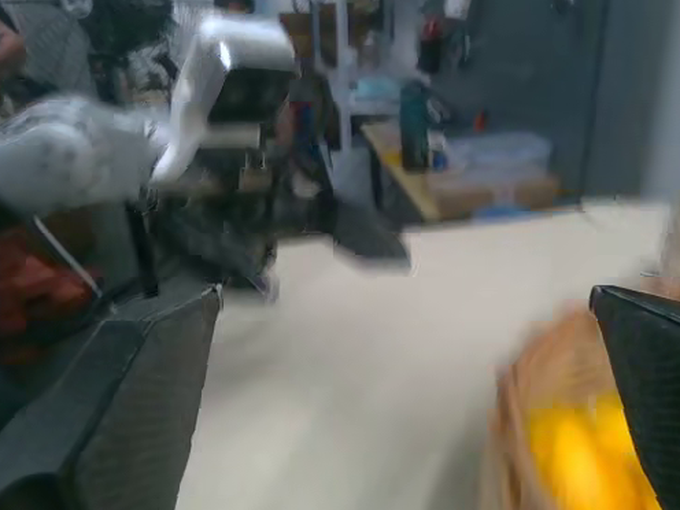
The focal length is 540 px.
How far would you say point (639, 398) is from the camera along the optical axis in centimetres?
8.3

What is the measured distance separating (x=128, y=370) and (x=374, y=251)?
21.7 centimetres

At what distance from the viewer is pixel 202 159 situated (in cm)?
28.9

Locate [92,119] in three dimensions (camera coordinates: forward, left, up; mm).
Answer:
(305, 136, 75)

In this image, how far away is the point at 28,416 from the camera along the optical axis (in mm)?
60

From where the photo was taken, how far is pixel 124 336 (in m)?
0.07

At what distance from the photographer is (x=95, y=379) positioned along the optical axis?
63 millimetres

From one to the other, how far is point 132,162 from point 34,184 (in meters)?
0.06

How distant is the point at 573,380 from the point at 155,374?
0.22m

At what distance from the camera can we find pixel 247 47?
0.23 metres

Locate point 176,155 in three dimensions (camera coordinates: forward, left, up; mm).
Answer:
(287, 85, 52)

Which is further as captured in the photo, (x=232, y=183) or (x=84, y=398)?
(x=232, y=183)

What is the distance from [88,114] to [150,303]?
0.26 meters

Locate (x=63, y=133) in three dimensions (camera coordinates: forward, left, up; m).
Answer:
(0.299, 0.149, 0.066)

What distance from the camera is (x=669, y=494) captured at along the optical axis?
0.07 metres

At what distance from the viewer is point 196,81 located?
24.4cm

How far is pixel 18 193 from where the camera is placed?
1.048 feet

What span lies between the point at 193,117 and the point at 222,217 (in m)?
0.06

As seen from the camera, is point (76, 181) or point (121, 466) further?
point (76, 181)

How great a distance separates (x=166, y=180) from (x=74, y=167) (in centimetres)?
5.3

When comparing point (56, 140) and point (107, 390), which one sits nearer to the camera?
point (107, 390)
